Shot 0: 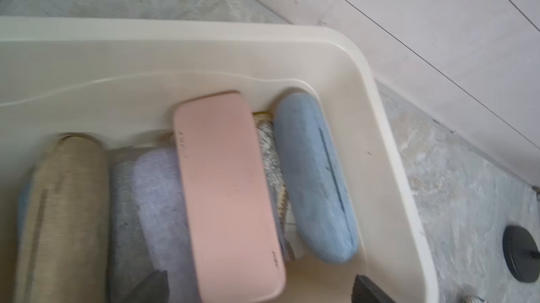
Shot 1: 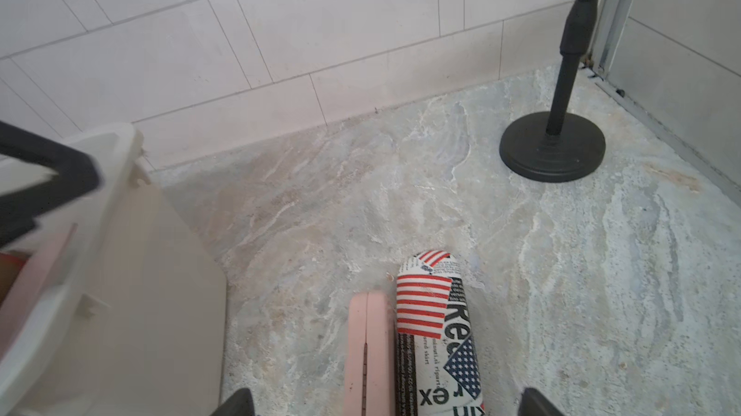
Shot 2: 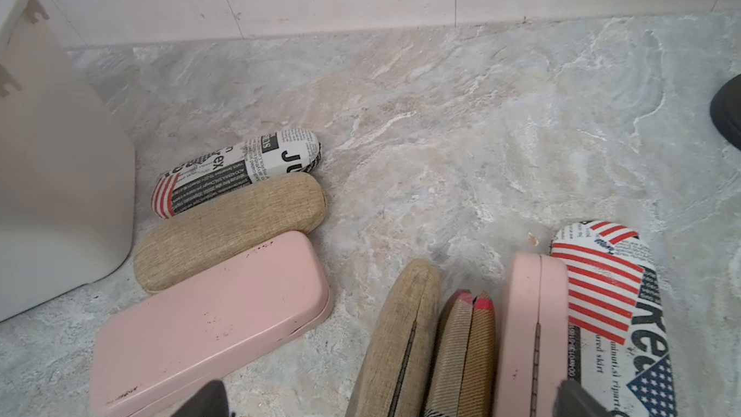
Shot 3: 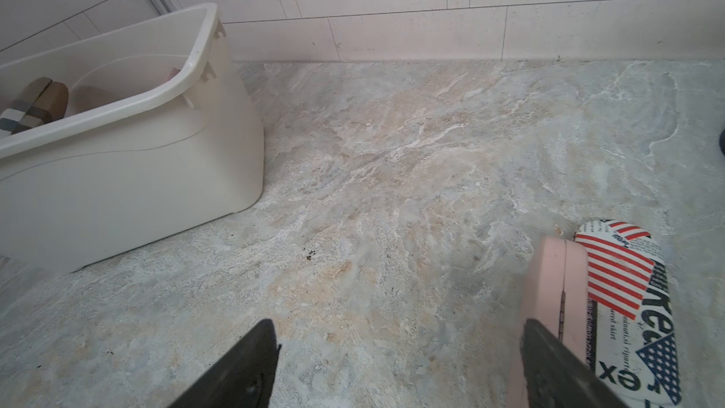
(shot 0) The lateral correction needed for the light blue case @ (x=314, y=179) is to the right.
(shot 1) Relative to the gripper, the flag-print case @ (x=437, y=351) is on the right.
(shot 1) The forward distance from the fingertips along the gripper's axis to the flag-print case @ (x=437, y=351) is 0.108 meters.
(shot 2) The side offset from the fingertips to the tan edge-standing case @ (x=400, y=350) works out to 0.007 meters to the right.
